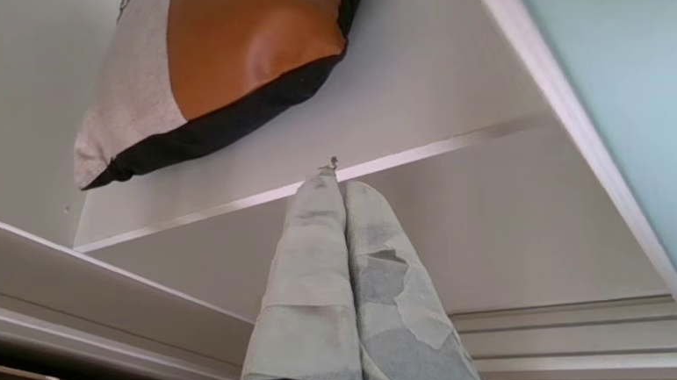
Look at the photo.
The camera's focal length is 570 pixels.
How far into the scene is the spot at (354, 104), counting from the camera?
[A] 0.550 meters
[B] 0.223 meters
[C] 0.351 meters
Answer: [A]
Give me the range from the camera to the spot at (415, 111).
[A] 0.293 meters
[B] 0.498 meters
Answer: [B]
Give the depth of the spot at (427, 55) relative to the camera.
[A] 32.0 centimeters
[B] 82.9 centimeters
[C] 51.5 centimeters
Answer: [C]
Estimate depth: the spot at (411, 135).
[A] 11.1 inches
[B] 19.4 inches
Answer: [B]
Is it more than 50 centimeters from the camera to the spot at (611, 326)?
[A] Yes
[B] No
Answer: [A]
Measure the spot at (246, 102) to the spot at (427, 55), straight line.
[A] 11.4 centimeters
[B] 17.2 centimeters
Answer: [B]
